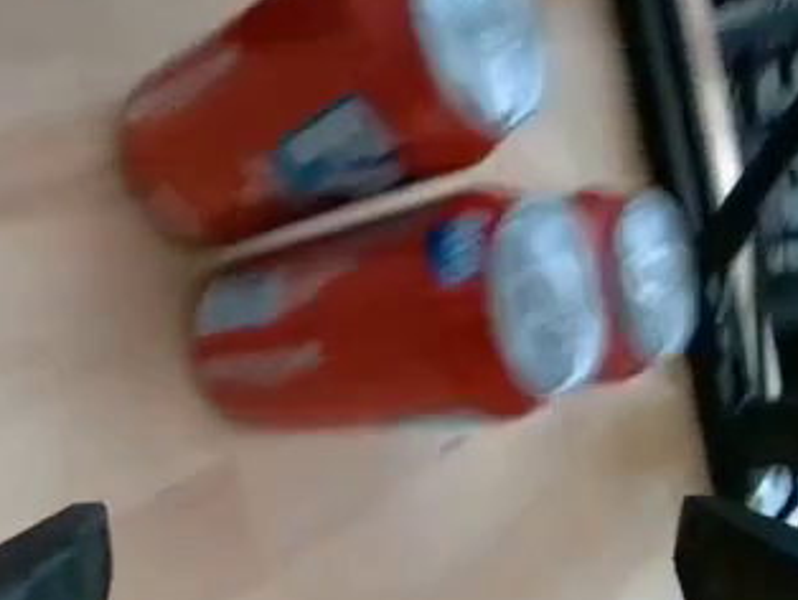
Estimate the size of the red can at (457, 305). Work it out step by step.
True size: about 16.5 cm
Opposite edges: (195, 321), (694, 291)
Size in the image = sqrt((694 - 195)^2 + (321 - 291)^2) = 500 px
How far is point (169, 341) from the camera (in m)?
0.276
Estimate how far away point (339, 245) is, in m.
0.236
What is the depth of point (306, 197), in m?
0.236
